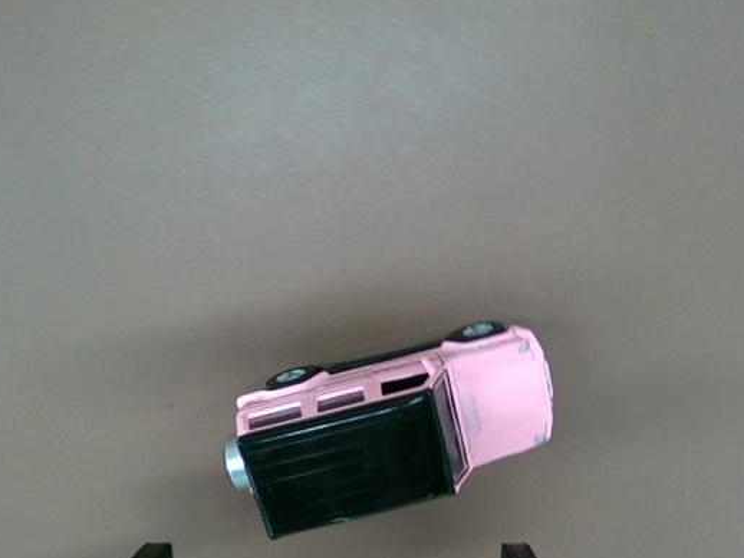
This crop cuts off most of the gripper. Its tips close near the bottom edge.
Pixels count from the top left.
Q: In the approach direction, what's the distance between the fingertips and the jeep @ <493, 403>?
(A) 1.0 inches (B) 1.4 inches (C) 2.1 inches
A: (C)
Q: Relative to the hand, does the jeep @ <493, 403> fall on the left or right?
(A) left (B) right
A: (B)
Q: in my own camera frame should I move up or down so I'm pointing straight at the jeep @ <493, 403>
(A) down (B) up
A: (B)
